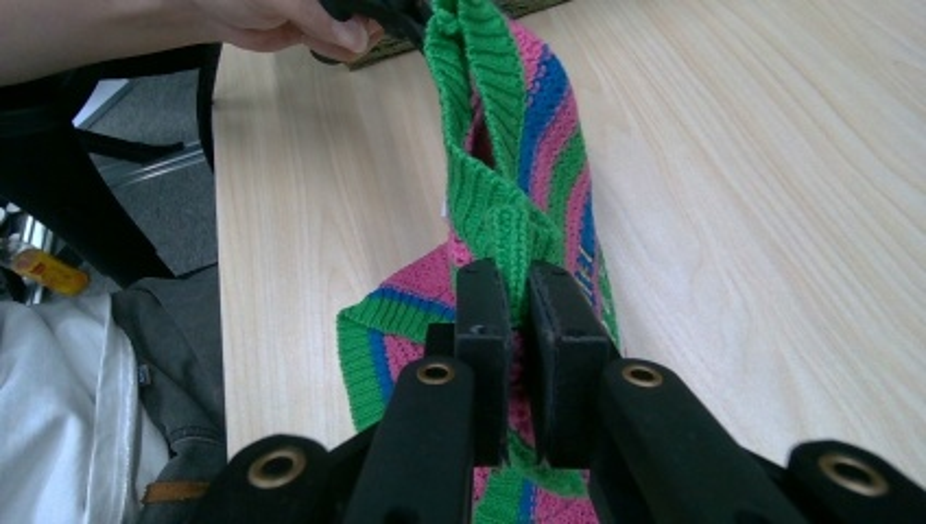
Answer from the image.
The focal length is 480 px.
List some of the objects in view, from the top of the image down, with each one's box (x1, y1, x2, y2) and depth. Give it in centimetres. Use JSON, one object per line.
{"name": "black chair", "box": [0, 44, 221, 286], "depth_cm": 40.3}
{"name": "orange bottle", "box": [0, 238, 90, 297], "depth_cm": 106.4}
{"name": "white cloth", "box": [0, 295, 168, 524], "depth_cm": 28.0}

